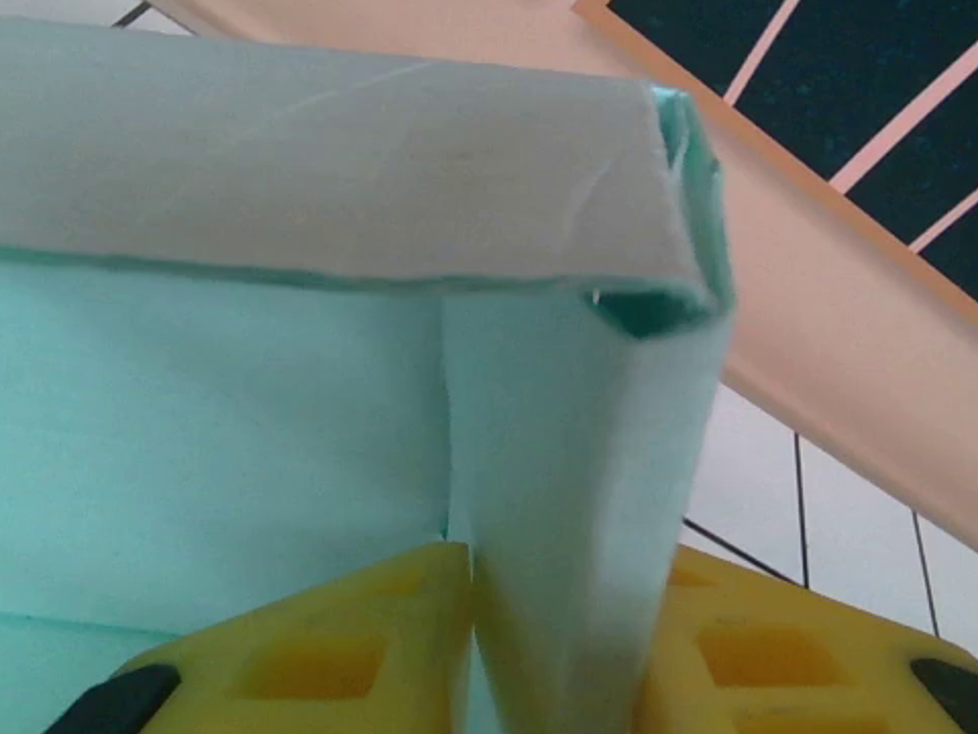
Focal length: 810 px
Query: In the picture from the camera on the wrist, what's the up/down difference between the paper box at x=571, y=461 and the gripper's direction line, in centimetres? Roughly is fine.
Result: 3 up
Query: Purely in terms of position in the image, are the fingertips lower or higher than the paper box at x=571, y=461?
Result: lower
